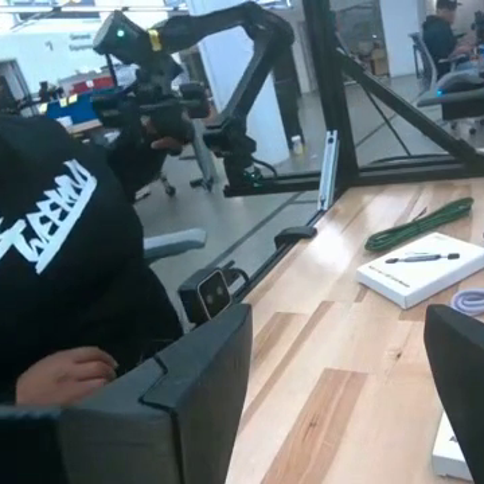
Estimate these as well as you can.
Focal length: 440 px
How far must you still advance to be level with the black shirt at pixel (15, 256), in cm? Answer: Roughly 29.8 centimeters ahead of the tips.
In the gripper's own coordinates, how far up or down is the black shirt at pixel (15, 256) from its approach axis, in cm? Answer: The gripper should go 10.5 centimeters down.
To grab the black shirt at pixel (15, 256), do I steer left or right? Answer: Hmm, left.
